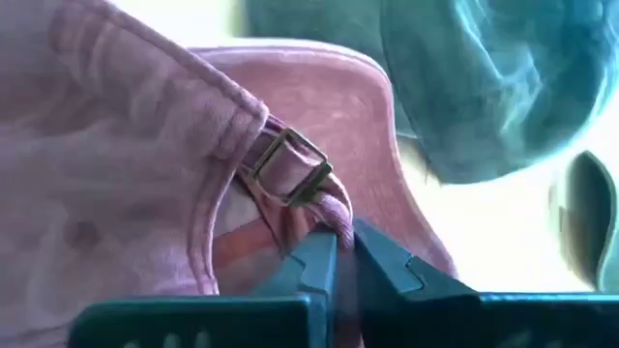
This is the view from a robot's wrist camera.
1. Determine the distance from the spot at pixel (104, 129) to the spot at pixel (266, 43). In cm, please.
6.0
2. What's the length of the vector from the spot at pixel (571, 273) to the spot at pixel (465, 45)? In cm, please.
21.3
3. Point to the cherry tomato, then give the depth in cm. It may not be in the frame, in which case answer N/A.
N/A
